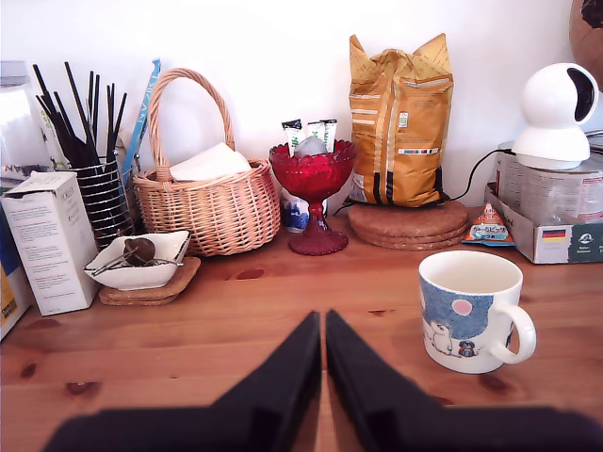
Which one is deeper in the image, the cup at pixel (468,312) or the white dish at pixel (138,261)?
Looks like the white dish.
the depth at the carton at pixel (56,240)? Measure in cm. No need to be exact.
Around 47 centimeters.
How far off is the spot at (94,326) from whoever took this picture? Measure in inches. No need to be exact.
About 19 inches from the camera.
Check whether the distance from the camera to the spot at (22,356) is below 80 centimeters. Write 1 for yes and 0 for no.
1
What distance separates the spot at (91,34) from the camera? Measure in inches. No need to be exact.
Maybe 26 inches.
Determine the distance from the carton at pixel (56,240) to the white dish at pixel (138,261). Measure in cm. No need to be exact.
Best guess: 9 centimeters.
